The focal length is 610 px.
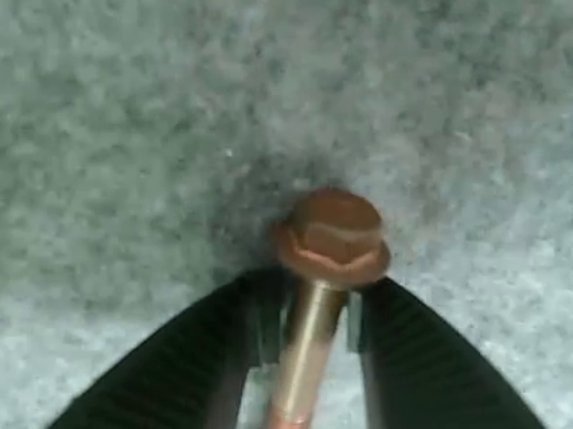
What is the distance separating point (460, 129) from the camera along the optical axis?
112 millimetres

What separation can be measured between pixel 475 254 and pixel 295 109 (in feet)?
0.17

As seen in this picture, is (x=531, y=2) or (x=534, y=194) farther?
(x=534, y=194)

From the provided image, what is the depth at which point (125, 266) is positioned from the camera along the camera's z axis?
112 millimetres

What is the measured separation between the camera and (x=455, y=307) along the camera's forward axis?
13.4 cm

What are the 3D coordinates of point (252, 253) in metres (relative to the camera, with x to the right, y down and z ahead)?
(-0.006, 0.007, 0.116)

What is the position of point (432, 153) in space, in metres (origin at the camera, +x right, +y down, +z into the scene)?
(0.028, -0.011, 0.114)

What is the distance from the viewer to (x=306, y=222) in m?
0.10

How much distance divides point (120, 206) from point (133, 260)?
0.037ft

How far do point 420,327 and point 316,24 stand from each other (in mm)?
55

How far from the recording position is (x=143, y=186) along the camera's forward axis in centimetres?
10.5

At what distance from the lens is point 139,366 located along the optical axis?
99 mm

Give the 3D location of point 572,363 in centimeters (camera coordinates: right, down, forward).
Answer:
(7.0, 3.7, 15.0)

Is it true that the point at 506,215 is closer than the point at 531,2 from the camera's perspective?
No

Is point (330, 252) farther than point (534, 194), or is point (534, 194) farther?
point (534, 194)

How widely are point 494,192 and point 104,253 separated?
0.08 meters

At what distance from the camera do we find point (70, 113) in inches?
3.80

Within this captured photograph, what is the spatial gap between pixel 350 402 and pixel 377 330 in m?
0.04

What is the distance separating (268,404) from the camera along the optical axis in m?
0.13

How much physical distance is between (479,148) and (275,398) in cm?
6.4

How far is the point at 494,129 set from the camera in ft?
0.37
